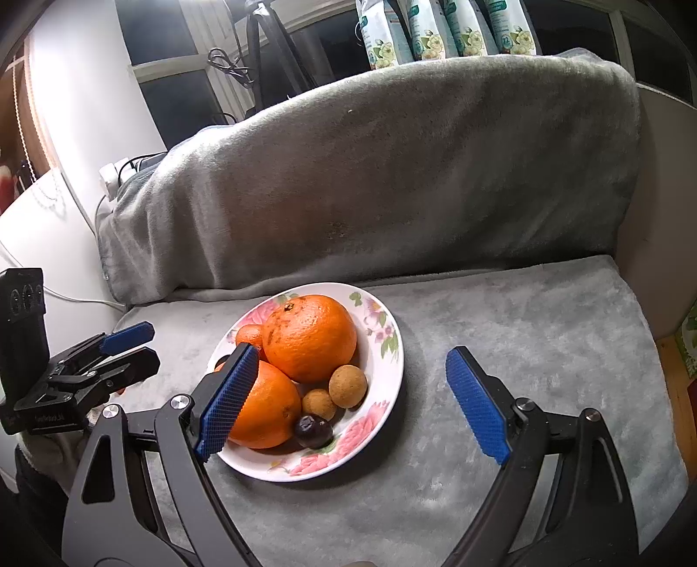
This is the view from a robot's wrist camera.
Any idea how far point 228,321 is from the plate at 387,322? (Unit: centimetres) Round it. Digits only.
22
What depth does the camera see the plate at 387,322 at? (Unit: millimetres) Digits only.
198
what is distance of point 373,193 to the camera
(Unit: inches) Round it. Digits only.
9
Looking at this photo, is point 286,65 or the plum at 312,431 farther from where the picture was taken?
point 286,65
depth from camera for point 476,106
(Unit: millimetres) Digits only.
152
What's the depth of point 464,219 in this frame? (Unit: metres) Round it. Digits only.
0.22
